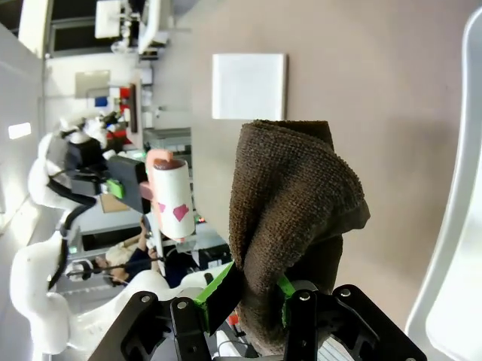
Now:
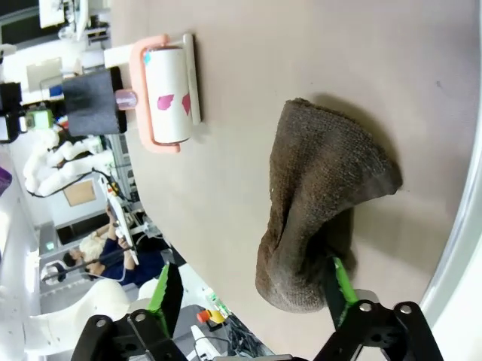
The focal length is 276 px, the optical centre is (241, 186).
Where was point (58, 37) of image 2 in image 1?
[111, 50]
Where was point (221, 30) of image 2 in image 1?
[311, 54]
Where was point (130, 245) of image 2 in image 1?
[160, 256]
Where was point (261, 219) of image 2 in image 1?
hidden
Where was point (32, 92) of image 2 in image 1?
[77, 99]
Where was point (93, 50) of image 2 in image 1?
[142, 68]
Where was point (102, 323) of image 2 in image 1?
on the gripper
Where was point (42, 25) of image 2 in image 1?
[97, 36]
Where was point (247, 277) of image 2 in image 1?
hidden
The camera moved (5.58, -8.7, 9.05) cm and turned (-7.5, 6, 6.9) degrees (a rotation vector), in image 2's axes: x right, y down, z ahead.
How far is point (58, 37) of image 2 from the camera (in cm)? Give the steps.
Same point in image 1: (111, 50)
Lens distortion: too large to triangulate
Depth ≈ 389.2 cm
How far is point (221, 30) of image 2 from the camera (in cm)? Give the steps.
Same point in image 1: (311, 54)
Lens distortion: too large to triangulate
Depth ≈ 23.7 cm
